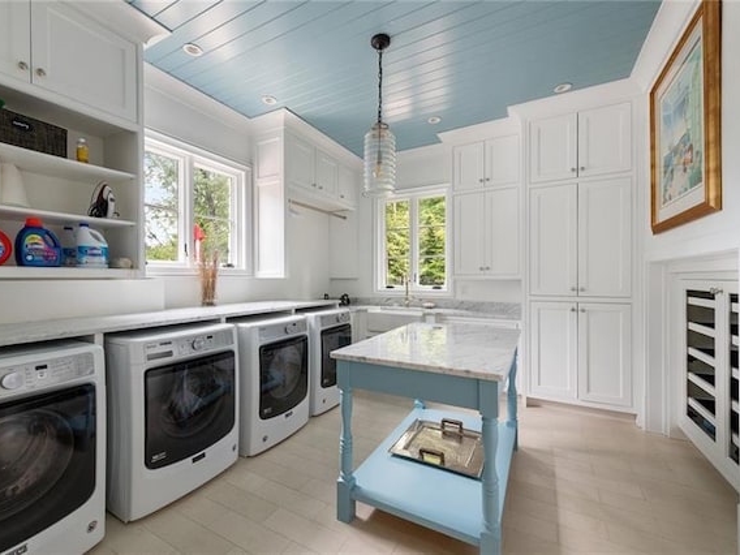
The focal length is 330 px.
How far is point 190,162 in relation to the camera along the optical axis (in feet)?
8.91

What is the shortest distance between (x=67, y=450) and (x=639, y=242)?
3.83m

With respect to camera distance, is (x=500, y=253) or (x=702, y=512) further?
(x=500, y=253)

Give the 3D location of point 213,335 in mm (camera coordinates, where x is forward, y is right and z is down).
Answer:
(1944, -952, 350)

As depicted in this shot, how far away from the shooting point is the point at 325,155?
3711mm

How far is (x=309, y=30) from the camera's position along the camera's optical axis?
1.95 metres

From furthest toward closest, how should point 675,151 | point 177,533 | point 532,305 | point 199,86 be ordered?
point 532,305, point 199,86, point 675,151, point 177,533

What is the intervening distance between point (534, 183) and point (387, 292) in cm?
208

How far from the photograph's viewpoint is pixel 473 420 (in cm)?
237

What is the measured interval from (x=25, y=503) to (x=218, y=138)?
108 inches

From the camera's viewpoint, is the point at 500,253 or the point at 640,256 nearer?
the point at 640,256

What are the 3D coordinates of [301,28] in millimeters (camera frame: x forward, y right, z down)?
(1927, -411, -1479)

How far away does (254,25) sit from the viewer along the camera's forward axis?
74.4 inches

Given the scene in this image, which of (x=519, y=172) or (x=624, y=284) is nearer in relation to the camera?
(x=624, y=284)

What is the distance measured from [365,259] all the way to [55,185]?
312 cm

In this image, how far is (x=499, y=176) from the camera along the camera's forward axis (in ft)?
11.2

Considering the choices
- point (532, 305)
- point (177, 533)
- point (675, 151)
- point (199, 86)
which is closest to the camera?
point (177, 533)

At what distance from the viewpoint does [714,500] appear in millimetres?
1816

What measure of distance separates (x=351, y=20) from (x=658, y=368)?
127 inches

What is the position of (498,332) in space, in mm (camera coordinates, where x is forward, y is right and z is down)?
(2098, 804, 350)

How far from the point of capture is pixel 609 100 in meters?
2.77

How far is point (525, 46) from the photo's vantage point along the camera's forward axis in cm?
218

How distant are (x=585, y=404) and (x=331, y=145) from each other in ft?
11.6
